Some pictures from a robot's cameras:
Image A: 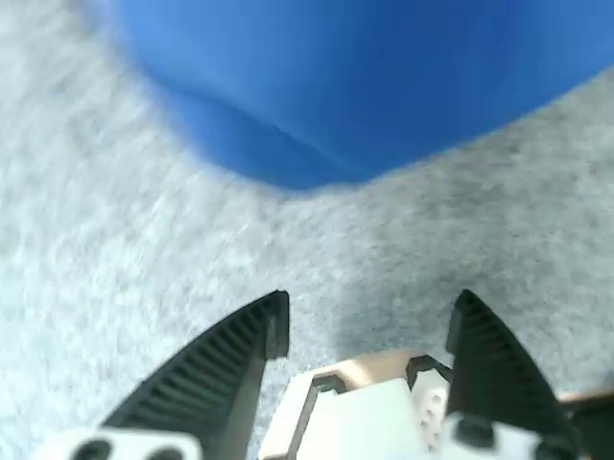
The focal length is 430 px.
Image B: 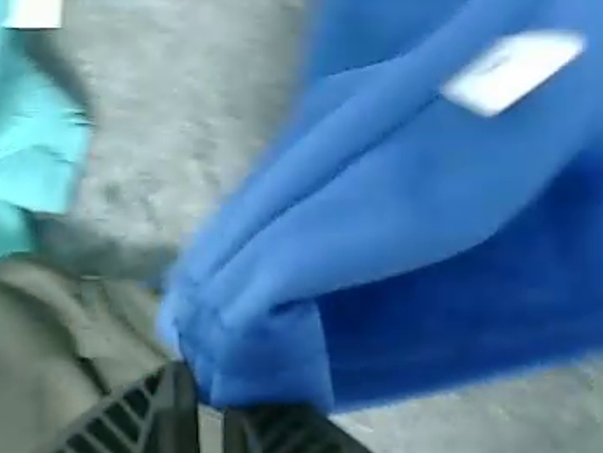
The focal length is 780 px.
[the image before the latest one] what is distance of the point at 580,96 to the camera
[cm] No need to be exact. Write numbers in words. Eighteen centimetres.
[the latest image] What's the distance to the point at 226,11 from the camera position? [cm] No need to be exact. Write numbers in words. Twenty-seven centimetres.
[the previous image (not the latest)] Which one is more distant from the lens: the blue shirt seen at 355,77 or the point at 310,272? The point at 310,272.
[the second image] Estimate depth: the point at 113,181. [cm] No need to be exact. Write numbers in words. Twenty-seven centimetres.
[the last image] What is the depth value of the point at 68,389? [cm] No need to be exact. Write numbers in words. Twenty-four centimetres.
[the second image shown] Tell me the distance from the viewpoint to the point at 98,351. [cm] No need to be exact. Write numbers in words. Twenty-five centimetres.
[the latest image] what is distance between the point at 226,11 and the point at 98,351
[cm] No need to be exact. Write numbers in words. Twelve centimetres.
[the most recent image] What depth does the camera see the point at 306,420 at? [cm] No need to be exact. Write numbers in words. Twelve centimetres.
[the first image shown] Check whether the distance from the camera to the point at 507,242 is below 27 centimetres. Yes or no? Yes.
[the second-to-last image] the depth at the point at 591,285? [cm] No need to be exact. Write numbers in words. Twenty-two centimetres.
